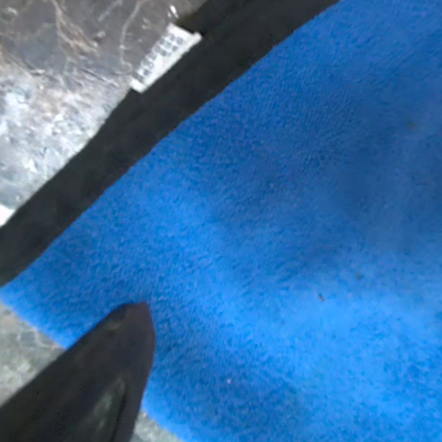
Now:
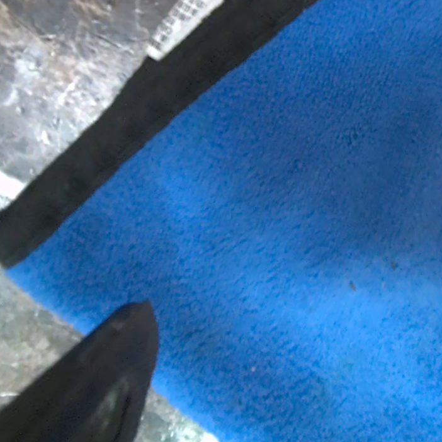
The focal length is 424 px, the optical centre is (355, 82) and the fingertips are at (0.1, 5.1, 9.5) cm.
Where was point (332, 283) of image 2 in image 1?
[302, 295]
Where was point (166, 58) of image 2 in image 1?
[148, 90]
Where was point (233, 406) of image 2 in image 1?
[210, 417]
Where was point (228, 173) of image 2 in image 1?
[205, 195]
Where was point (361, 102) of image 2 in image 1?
[327, 127]
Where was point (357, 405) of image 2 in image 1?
[329, 413]
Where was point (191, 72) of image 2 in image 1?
[171, 103]
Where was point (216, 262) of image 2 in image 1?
[194, 278]
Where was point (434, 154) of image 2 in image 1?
[393, 173]
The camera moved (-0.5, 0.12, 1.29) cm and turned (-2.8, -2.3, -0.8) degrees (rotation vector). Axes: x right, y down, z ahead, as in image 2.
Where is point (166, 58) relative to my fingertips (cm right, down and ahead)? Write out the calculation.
In image 1: (148, 90)
Lens distortion: small
Corrected for the turn = (148, 90) rotated by (2.8, 2.3, 0.8) degrees = (169, 67)
Disparity in y = 67 - 58 = 9 px, too small to triangulate
Depth by eye: about 11.1 cm
Right of the camera = (x - centre x) * depth / focal length = (166 - 355) * 11.1 / 424 = -4.9 cm
Down from the camera = (y - centre y) * depth / focal length = (58 - 82) * 11.1 / 424 = -0.6 cm
Offset = (right, down, depth) - fingertips = (-4.9, -0.6, 11.1) - (0.1, 5.1, 9.5) = (-5.0, -5.7, 1.6) cm
Between the fingers? no
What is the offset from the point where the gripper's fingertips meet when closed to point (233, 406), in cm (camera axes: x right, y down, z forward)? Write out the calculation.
In image 1: (210, 417)
Lens distortion: small
Corrected for the turn = (210, 417) rotated by (2.8, 2.3, 0.8) degrees = (229, 379)
Disparity in y = 379 - 406 = -27 px
Pixels from centre = 379 - 82 = 297 px
Depth = (focal length * move down - pixels from centre * move ahead) / disparity = (424 * 0.12 - 297 * 1.29) / (-27) = (50.88 - 383.13) / (-27) = -332.25 / (-27) = 12.3 cm
Right of the camera: about -3.5 cm
Down from the camera: about 8.8 cm
Offset = (right, down, depth) - fingertips = (-3.5, 8.8, 12.3) - (0.1, 5.1, 9.5) = (-3.6, 3.7, 2.8) cm
Between the fingers? no
